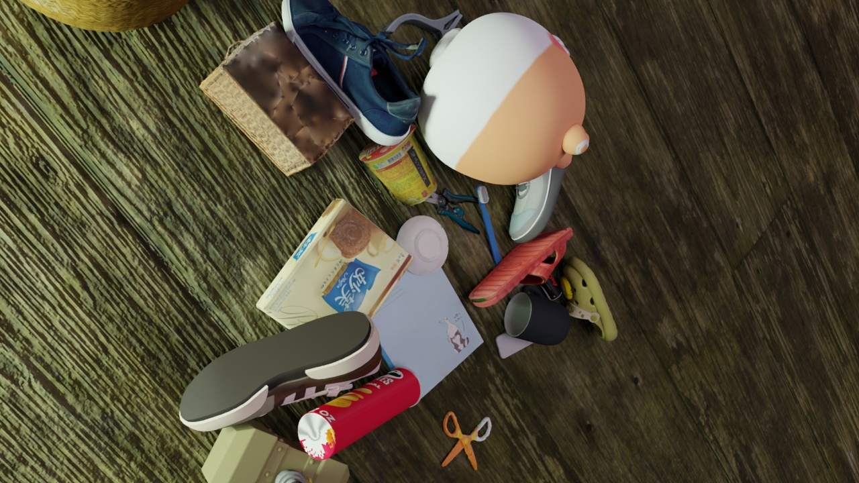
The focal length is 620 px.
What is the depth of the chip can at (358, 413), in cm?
92.7
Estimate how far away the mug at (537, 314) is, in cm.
115.2
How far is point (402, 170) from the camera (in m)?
0.96
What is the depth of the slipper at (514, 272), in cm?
112.4
